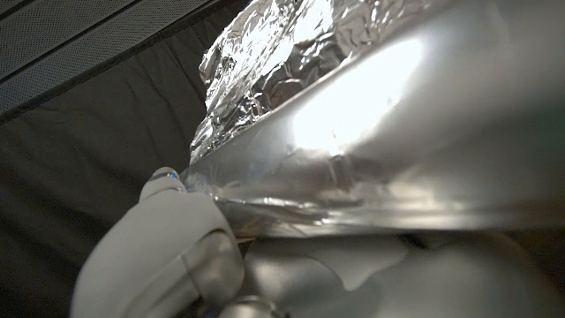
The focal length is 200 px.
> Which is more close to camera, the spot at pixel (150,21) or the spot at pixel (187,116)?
the spot at pixel (187,116)
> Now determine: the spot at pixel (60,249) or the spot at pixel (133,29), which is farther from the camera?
the spot at pixel (133,29)
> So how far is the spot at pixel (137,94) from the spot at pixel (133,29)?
about 23.7 centimeters
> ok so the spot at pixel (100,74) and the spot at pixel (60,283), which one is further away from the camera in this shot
the spot at pixel (100,74)
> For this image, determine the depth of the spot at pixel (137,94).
about 60.3 centimeters
